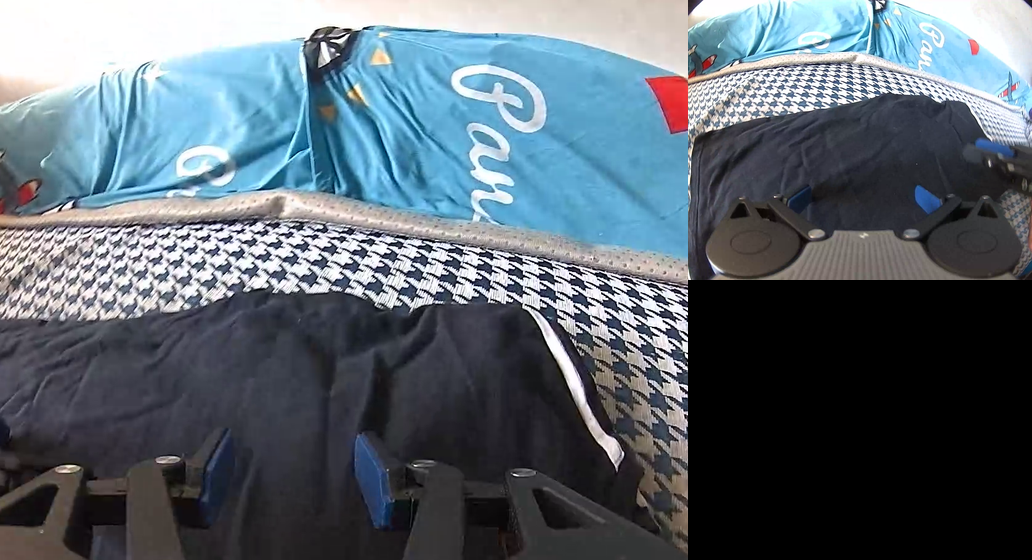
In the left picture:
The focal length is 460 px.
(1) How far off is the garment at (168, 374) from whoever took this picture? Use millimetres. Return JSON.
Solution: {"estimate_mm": 255}
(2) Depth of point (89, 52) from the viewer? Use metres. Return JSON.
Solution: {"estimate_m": 0.54}
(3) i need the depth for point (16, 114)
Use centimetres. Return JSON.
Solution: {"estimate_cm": 52}
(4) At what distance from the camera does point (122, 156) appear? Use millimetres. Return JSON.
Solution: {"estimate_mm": 482}
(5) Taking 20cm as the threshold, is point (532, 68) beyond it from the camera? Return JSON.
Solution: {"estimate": true}
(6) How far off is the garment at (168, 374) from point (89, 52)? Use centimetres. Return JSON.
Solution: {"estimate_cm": 55}
